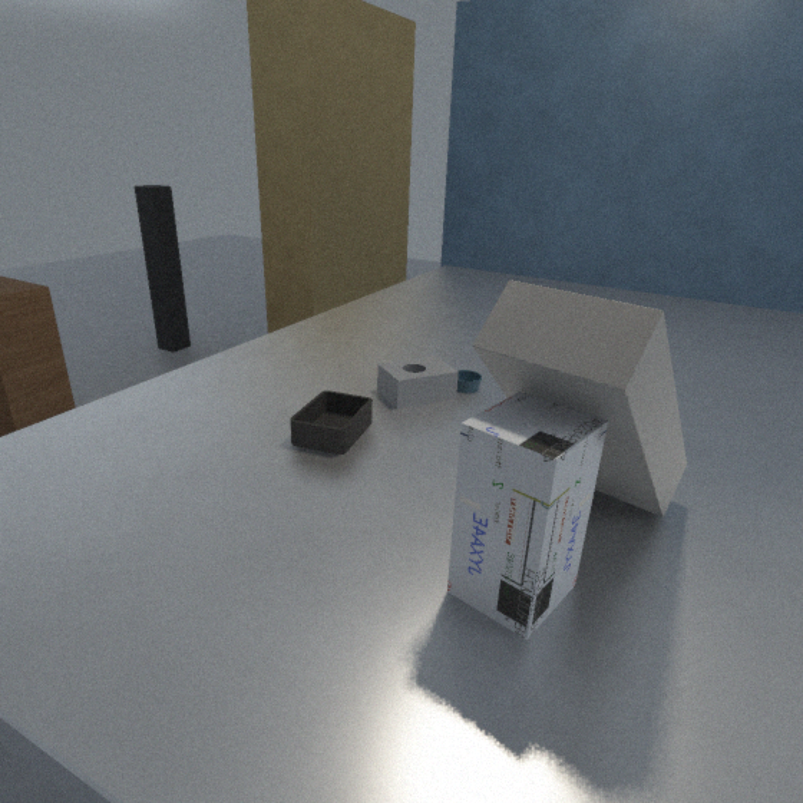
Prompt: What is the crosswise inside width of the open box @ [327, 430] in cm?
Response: 5 cm.

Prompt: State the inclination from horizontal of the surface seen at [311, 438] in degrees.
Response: 90°.

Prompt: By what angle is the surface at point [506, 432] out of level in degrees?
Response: 2°.

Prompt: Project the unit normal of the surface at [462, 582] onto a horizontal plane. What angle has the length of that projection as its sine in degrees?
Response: 90°.

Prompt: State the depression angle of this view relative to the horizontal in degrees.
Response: 24°.

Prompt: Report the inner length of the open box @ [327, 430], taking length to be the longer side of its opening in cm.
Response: 7 cm.

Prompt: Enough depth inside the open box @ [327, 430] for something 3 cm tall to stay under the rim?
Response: No.

